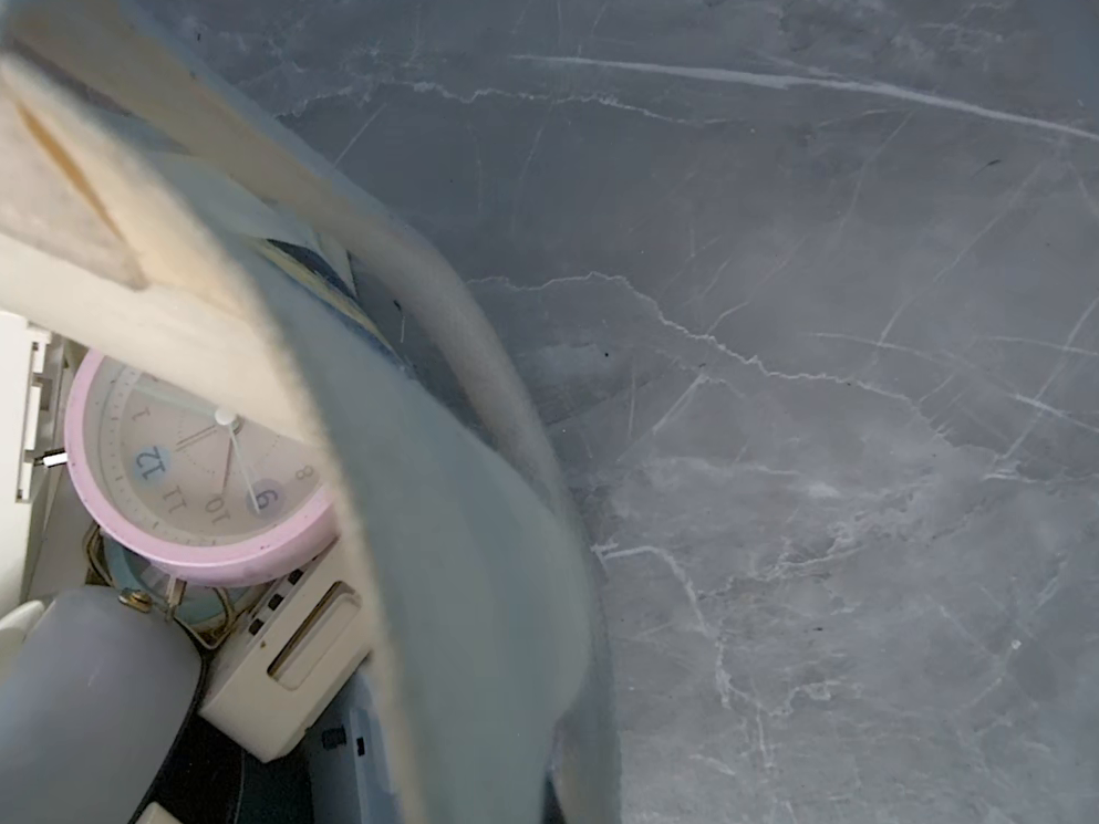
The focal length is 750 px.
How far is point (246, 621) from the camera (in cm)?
25.3
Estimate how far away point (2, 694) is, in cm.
21.2
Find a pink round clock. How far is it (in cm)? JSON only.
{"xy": [203, 490], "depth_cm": 22.8}
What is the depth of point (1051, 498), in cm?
26.3
